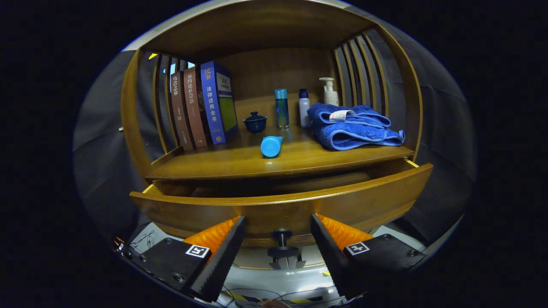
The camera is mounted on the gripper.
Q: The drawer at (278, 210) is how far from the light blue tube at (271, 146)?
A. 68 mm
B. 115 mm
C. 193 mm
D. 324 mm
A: B.
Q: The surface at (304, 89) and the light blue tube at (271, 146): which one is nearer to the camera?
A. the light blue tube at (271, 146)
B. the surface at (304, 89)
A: A.
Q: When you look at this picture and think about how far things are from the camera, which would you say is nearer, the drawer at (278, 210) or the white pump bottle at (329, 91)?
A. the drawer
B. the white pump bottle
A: A.
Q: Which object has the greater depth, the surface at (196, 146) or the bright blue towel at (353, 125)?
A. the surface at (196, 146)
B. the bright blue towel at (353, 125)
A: A.
